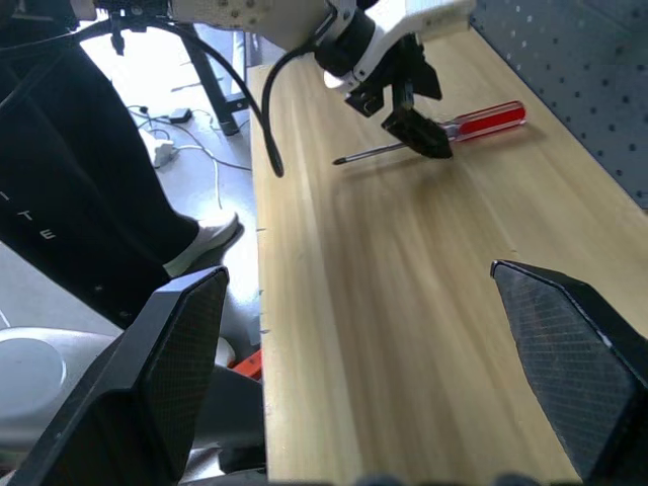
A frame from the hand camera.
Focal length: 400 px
The surface at (343, 177) has a depth from the camera of thirty-seven centimetres.
From the lens, the surface at (292, 162) is about forty centimetres away.
Checking the surface at (23, 220) against the surface at (496, 193), the farther from the camera turns out to be the surface at (23, 220).
